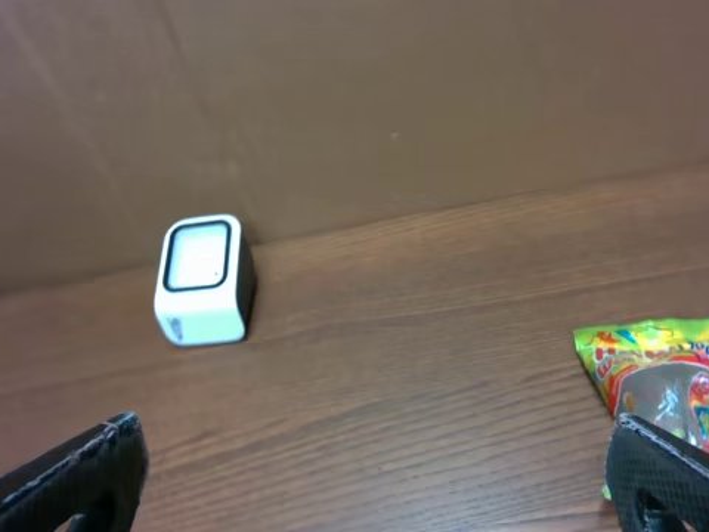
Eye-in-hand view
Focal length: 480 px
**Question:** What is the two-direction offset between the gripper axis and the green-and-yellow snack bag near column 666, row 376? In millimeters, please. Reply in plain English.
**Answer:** The sideways and vertical offset from the gripper's axis to the green-and-yellow snack bag near column 666, row 376 is 216 mm to the right and 152 mm down.

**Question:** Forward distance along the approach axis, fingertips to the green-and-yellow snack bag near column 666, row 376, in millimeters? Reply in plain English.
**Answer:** Projected onto the approach axis, the distance from the fingertips to the green-and-yellow snack bag near column 666, row 376 comes to 217 mm.

